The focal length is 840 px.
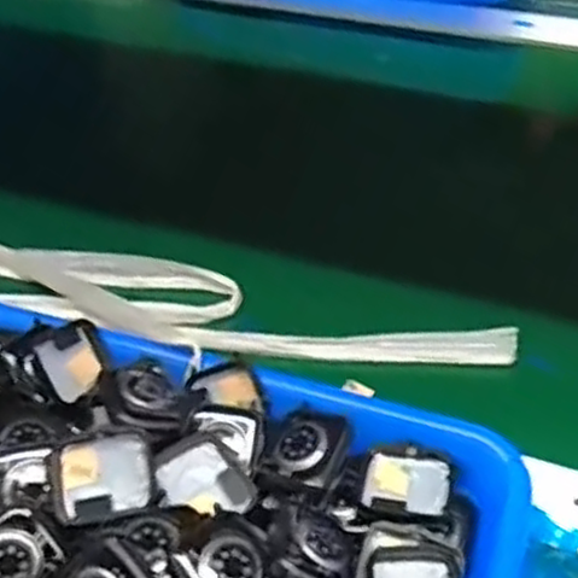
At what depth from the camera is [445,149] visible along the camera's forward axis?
1.309 meters

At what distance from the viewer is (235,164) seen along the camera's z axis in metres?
1.392

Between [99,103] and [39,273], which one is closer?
[39,273]

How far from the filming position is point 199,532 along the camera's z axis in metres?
0.341

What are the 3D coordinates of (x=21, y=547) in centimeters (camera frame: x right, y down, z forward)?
(-10.8, 10.4, 35.1)

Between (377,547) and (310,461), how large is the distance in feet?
0.150

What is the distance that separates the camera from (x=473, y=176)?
1349 mm

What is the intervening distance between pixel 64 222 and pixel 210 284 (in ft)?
2.756

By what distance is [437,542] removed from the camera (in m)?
0.362

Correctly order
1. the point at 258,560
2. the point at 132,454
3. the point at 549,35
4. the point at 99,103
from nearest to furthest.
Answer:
1. the point at 258,560
2. the point at 132,454
3. the point at 549,35
4. the point at 99,103

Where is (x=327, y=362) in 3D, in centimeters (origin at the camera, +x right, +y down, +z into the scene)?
(2.1, 3.9, 45.4)

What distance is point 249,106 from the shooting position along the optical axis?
1.336 meters

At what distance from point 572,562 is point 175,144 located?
1.060 meters

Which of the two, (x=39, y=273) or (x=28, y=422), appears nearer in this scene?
(x=28, y=422)

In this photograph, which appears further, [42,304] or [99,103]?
[99,103]

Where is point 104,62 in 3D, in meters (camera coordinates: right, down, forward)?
(-0.254, -0.312, 1.146)

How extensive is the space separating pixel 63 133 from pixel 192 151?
0.800ft

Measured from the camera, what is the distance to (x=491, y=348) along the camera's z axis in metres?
0.449

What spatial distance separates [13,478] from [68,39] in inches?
31.82

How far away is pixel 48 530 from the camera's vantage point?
0.361 m

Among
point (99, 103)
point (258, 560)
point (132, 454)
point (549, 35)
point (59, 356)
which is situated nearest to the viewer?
point (258, 560)

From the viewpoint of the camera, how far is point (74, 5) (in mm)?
1009

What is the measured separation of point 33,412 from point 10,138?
2.533 ft
